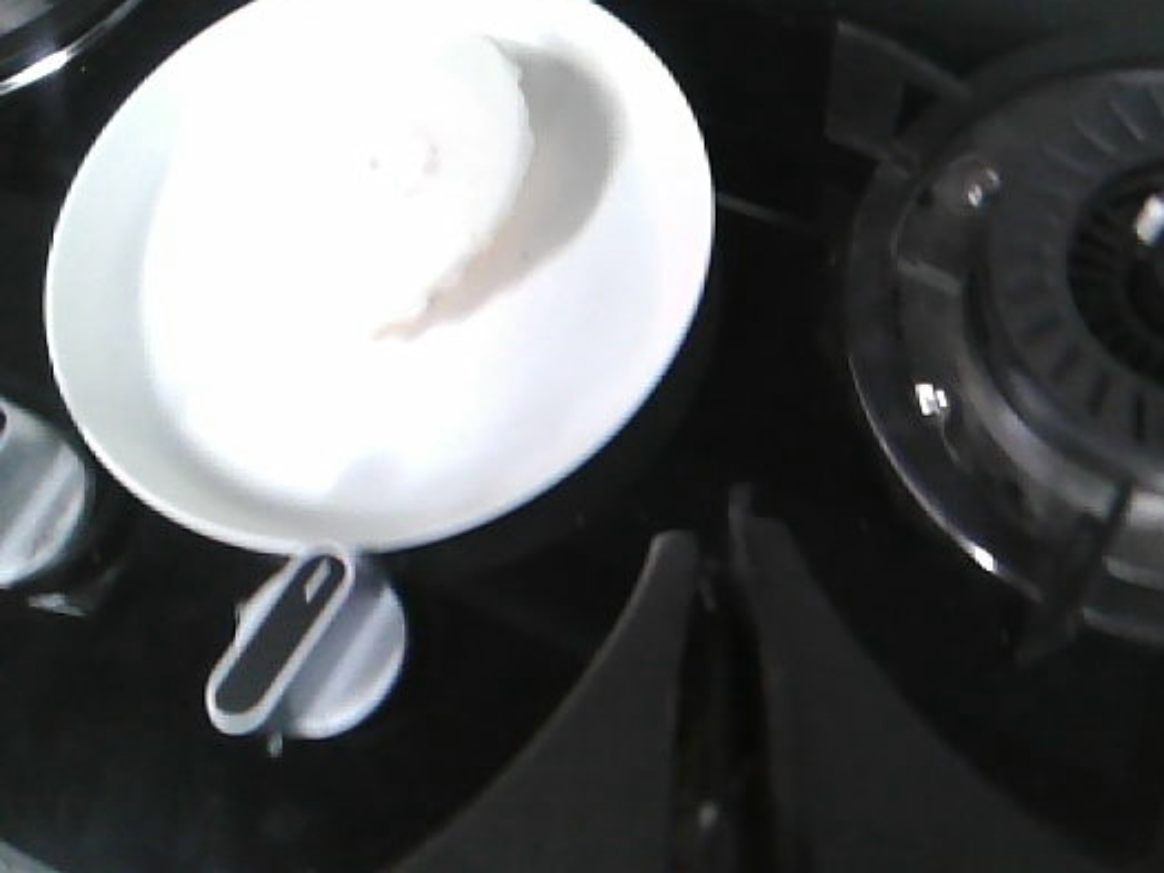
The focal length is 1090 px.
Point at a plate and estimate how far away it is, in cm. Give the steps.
Position in the image: (587, 363)
Edge pixels: (84, 438), (672, 76)
Span in pixels = sqrt((672 - 84)^2 + (438 - 76)^2) = 690 px
Physical span: about 18.4 cm
Depth = focal length * physical span / span in pixels = 1090 * 18.4 / 690 = 29.1 cm
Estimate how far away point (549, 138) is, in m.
0.330
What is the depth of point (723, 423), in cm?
29.7
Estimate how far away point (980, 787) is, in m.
0.069
